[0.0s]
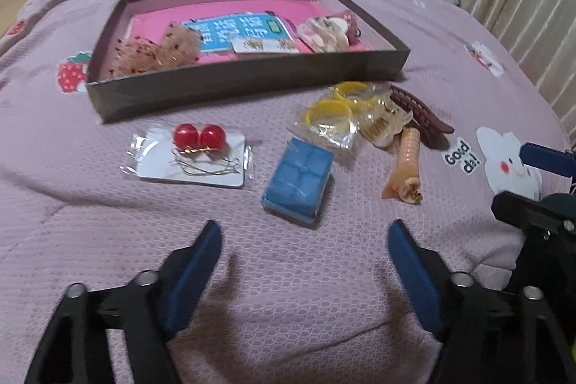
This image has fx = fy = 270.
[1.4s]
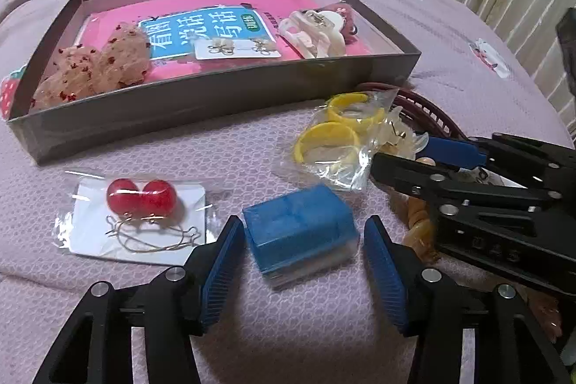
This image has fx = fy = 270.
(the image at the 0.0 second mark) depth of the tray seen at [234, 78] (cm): 19.6
